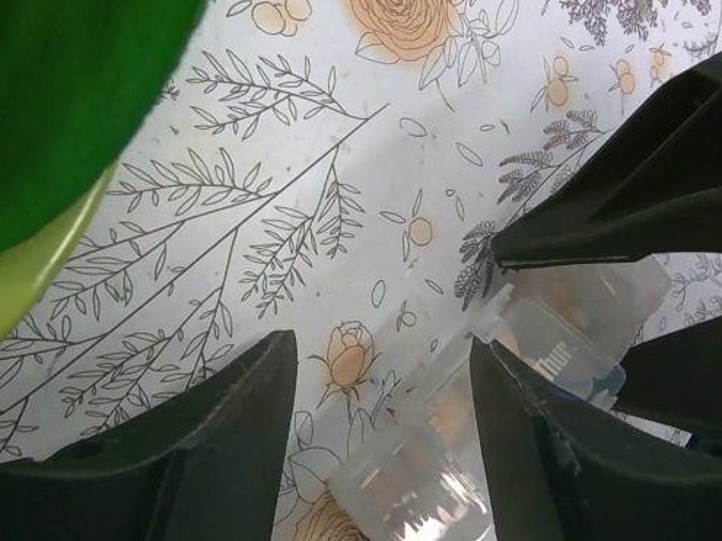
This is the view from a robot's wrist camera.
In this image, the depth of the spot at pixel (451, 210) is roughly 191 mm.
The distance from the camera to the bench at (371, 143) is 176 mm.
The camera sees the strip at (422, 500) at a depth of 152 mm.
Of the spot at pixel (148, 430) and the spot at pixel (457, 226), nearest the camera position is the spot at pixel (148, 430).
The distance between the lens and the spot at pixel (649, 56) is 254 mm.
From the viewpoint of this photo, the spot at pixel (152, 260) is 142 mm away.
